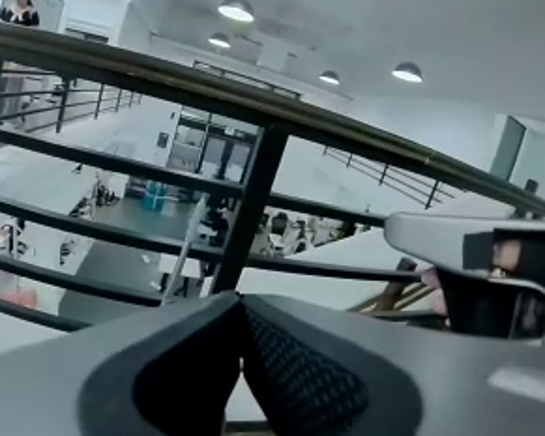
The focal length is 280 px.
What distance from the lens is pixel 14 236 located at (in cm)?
302.5

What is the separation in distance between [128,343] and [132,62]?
0.56 metres

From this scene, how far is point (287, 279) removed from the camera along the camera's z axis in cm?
267.2

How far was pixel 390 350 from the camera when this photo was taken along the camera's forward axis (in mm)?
74

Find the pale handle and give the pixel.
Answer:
[186,242]

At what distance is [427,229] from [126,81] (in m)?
0.56

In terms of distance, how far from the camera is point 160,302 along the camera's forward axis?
2.515ft

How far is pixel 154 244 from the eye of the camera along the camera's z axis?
0.67 meters

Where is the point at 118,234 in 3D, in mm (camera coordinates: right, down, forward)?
(-364, 52, 627)

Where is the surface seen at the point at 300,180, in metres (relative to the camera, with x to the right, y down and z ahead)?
(0.748, -0.966, 7.443)

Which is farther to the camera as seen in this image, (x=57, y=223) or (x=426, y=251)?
(x=57, y=223)

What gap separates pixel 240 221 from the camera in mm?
691

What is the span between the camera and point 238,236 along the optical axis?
709 mm

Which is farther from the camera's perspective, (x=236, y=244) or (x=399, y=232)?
(x=236, y=244)

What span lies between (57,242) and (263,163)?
13.008ft

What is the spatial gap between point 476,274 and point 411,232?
0.143 ft

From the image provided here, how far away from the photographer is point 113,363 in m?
0.06

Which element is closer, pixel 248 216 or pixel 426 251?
pixel 426 251
